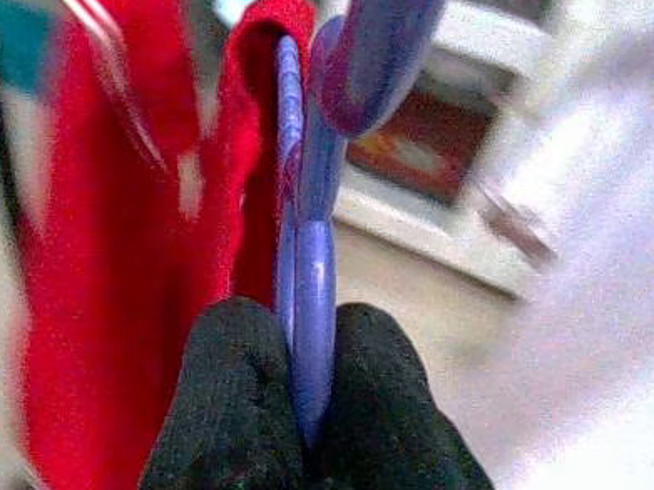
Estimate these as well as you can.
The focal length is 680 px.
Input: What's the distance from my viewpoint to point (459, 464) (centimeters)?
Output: 6.8 centimeters
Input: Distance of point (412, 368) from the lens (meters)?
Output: 0.080 meters
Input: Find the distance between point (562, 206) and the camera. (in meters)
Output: 0.459 meters
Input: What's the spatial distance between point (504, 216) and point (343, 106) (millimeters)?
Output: 446 millimeters
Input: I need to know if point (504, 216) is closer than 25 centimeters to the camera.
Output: Nope
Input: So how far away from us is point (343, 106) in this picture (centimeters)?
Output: 6.2 centimeters
